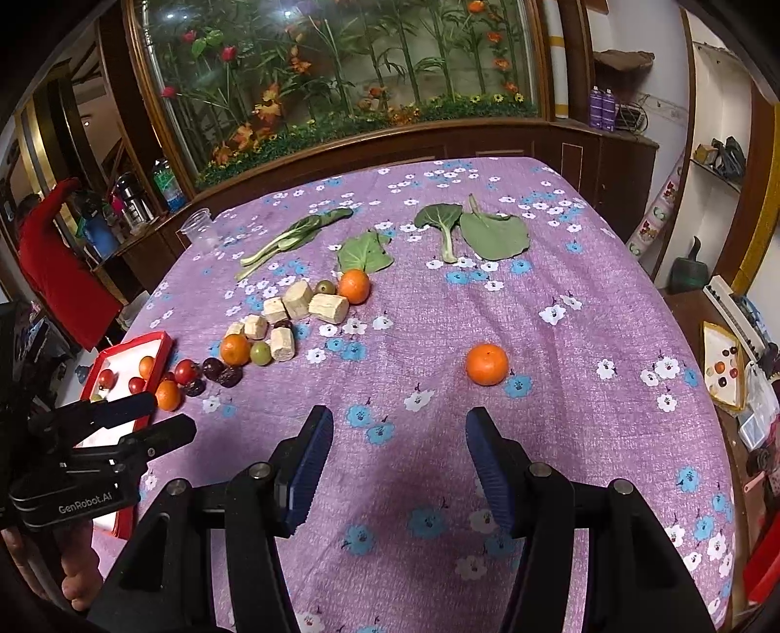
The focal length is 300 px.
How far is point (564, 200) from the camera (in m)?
0.40
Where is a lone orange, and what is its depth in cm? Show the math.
Position in the image: (486, 364)
Opposite edges: (465, 364), (509, 364)
Apparent span = 509 - 465 = 44 px
Real span ≈ 3.5 cm
Distance = focal length * real span / apparent span = 300 * 3.5 / 44 = 23.9 cm
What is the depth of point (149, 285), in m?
1.37
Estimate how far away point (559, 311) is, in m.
0.27
